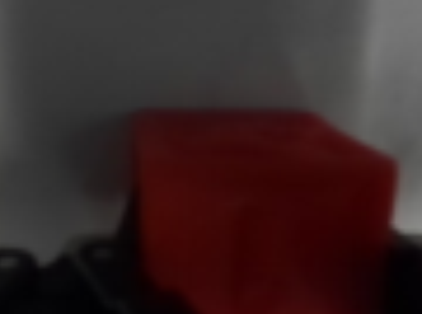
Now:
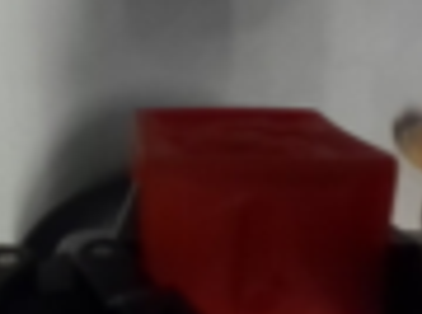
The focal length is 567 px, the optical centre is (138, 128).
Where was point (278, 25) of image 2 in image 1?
out of view
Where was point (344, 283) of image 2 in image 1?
moved
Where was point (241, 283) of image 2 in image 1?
moved
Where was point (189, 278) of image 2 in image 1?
moved
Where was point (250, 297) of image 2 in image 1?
moved
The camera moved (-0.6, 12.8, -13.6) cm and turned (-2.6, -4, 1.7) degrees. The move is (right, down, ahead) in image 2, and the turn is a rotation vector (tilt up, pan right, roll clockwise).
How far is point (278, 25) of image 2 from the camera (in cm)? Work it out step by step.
Match in image 1: out of view, so can't triangulate
Depth by eye ≈ 32.1 cm
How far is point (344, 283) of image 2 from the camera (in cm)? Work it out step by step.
Match in image 1: it moved, so can't triangulate
Depth by eye ≈ 12.3 cm
